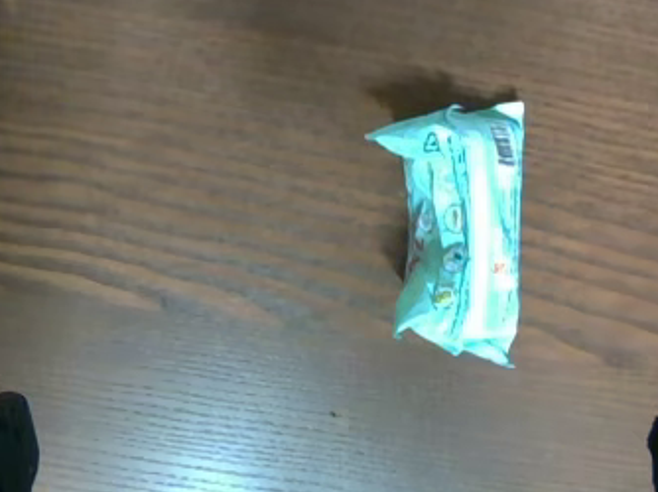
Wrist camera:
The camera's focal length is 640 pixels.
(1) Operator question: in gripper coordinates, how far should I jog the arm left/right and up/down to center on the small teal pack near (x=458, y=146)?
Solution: You'd move 5.3 centimetres right and 2.8 centimetres down.
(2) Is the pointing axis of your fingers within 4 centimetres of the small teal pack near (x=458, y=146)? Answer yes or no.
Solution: No
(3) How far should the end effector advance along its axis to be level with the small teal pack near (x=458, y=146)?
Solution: I'd say 19.3 centimetres.
